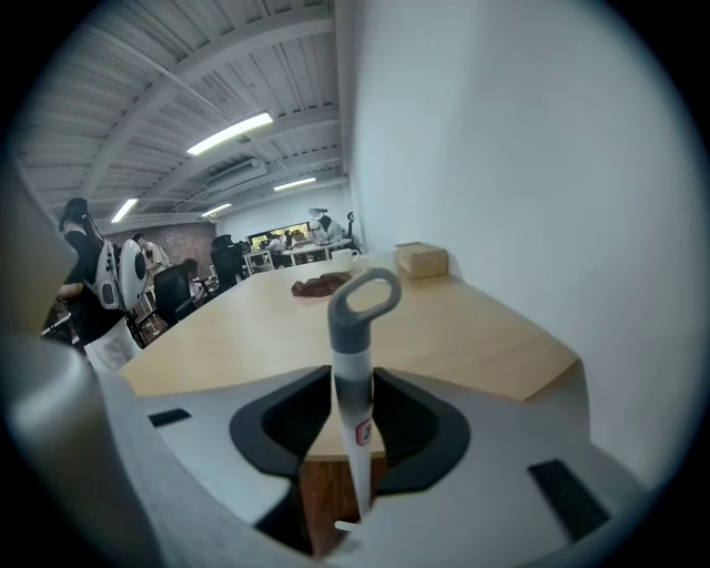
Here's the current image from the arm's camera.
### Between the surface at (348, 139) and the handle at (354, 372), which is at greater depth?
surface at (348, 139)

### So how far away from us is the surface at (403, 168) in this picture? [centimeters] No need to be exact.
68

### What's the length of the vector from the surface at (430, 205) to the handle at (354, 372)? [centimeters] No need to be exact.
62

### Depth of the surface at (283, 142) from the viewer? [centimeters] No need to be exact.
274

